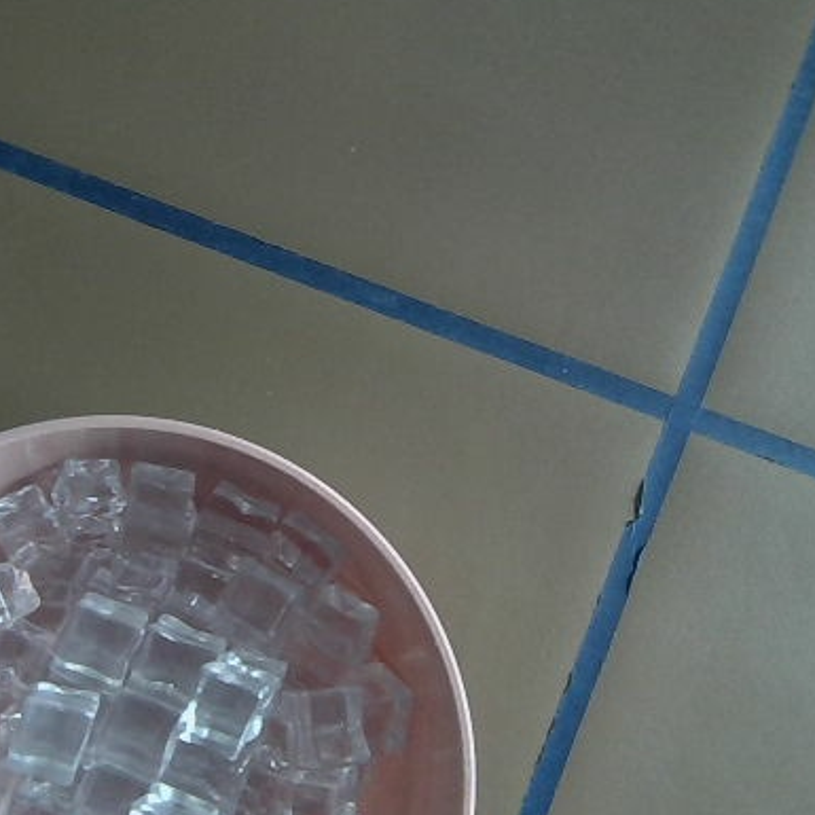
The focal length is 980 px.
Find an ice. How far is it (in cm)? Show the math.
Pixel: (51, 733)
Edge pixels: (36, 777), (66, 689)
Span in the image = √((66 - 36)² + (777 - 689)²) = 93 px
True span ≈ 3.1 cm
Depth = focal length × true span / span in the image = 980 × 3.1 / 93 = 32.7 cm
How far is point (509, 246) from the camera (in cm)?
37.0
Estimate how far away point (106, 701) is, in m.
0.314
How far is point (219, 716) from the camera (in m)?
0.314
